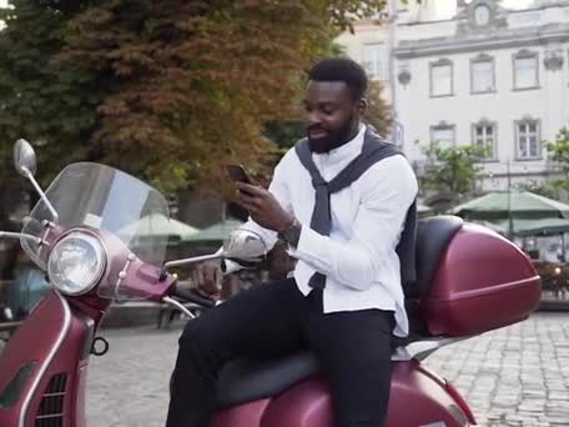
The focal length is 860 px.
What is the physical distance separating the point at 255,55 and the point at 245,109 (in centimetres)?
127

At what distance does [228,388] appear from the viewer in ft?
8.72

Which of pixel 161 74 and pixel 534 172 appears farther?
pixel 534 172

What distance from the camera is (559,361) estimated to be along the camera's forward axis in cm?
893

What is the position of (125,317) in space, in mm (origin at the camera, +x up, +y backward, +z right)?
(-1703, -14031, -2600)

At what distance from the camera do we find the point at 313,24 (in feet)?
39.0

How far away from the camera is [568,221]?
63.9 feet

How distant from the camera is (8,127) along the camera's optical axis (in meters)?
11.1

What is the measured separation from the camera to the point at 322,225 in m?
2.64

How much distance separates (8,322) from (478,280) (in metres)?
7.01

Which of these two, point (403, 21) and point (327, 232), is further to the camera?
point (403, 21)

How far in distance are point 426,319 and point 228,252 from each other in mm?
698

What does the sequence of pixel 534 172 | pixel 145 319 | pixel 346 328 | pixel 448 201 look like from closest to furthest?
pixel 346 328, pixel 145 319, pixel 448 201, pixel 534 172

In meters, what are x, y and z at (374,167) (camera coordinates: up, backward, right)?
(0.14, -2.60, 0.27)

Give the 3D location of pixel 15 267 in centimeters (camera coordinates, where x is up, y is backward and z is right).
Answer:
(-118, -1853, -583)

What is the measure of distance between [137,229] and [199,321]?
35cm

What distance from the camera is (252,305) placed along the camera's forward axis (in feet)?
8.94

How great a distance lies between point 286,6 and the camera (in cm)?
1128

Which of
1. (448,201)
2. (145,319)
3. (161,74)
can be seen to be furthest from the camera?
(448,201)

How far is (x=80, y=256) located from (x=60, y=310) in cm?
21

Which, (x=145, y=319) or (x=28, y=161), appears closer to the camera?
(x=28, y=161)

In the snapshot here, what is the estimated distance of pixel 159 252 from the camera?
2.72m

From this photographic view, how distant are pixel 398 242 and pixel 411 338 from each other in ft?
1.07
